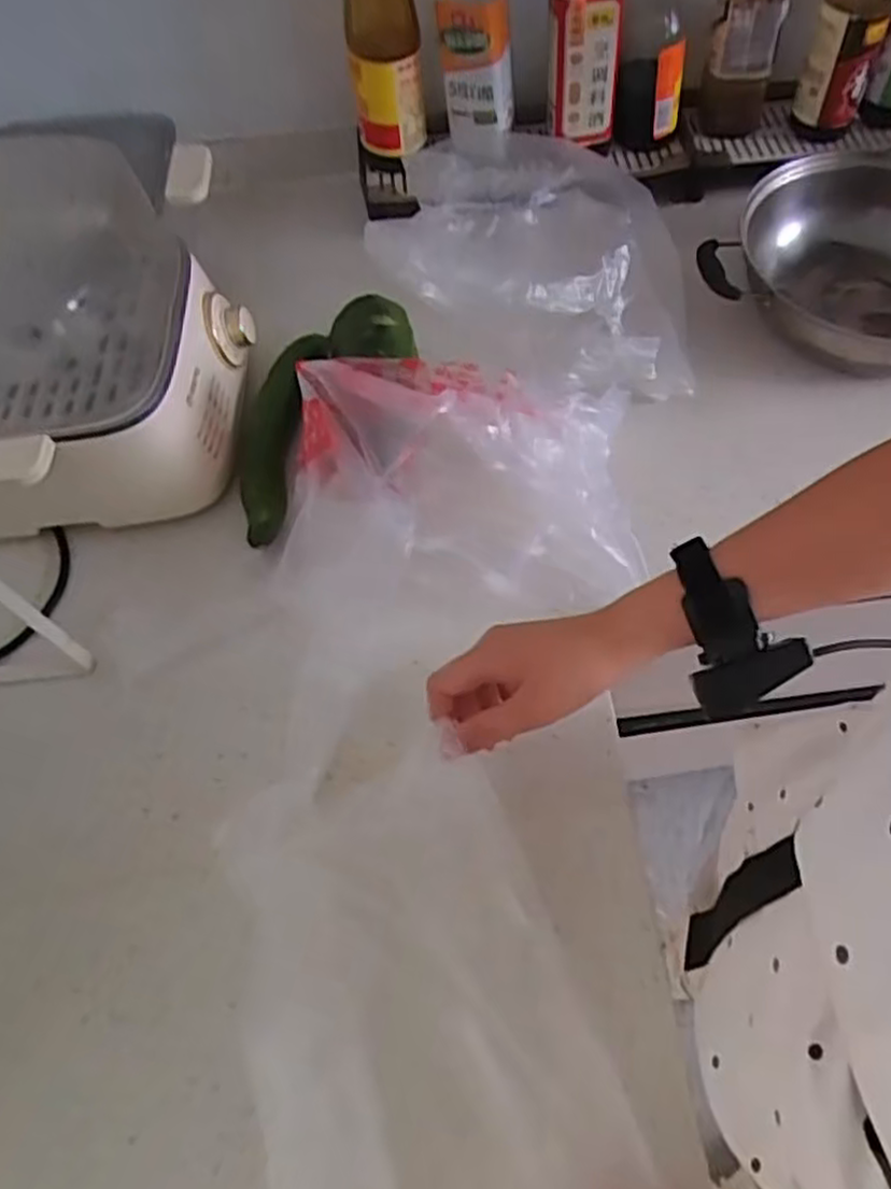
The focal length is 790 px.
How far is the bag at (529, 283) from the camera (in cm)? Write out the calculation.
Endpoints: (408, 173), (686, 345)
Real span ≈ 29.5 cm
Span in the image = √((686 − 408)² + (345 − 173)²) = 327 px
Depth = focal length × real span ÷ span in the image = 790 × 29.5 ÷ 327 = 71.3 cm
